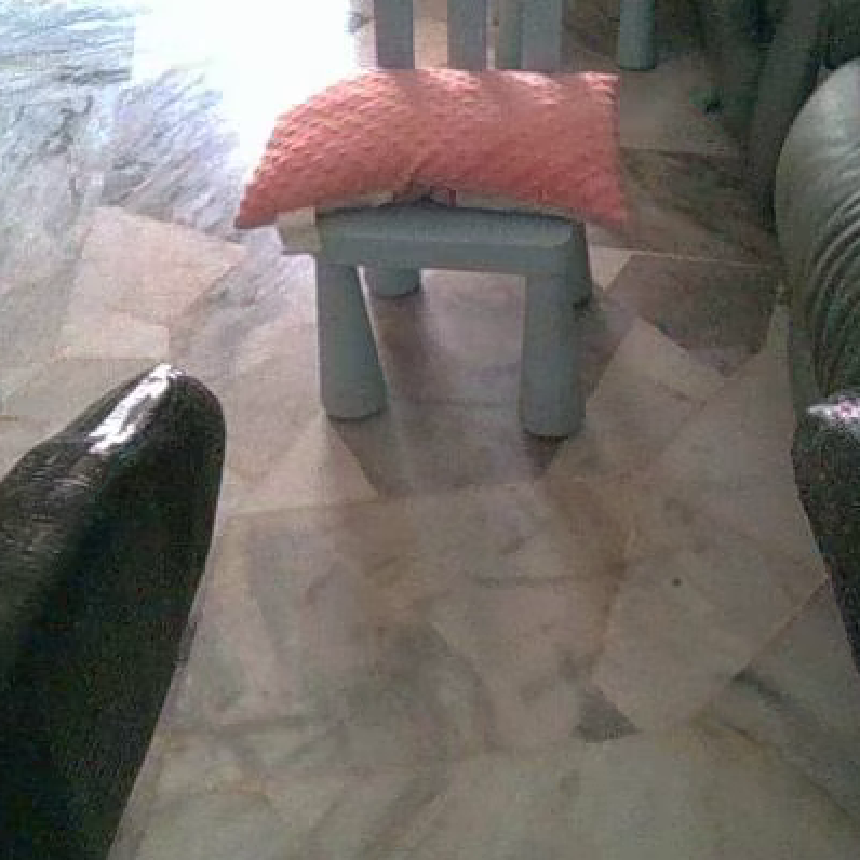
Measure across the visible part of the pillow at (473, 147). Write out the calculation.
Real size ~ 39.5 cm
Edges: (266, 149), (614, 147)
Apparent size = sqrt((614 - 266)**2 + (149 - 147)**2) = 348 px
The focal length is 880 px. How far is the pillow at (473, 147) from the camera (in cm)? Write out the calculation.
Distance from the camera = focal length * real size / apparent size = 880 * 39.5 / 348 = 99.9 cm
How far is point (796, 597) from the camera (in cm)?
95.4
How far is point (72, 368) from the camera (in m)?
1.29
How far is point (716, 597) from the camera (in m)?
0.96
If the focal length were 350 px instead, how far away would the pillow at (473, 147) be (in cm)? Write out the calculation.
Distance from the camera = focal length * real size / apparent size = 350 * 39.5 / 348 = 39.7 cm
